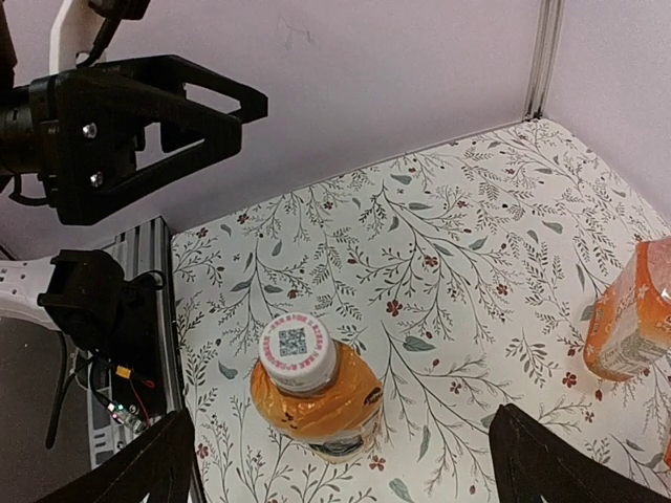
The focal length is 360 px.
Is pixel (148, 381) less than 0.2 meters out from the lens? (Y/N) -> N
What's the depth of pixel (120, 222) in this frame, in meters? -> 0.506 meters
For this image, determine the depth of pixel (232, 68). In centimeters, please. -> 40.6 centimeters
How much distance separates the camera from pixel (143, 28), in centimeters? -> 32.4 centimeters
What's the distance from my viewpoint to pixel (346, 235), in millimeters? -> 452 millimeters
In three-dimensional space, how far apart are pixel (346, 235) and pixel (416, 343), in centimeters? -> 16.8 centimeters
